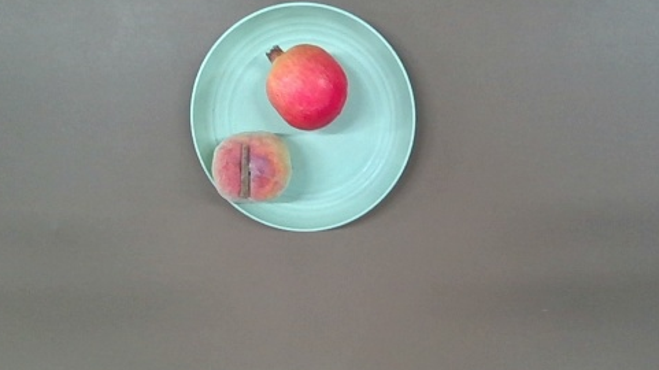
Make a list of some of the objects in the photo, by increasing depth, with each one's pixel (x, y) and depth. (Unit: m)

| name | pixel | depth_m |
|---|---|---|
| red pomegranate | [308, 88] | 0.481 |
| pink peach | [248, 166] | 0.500 |
| light green plate | [340, 171] | 0.553 |

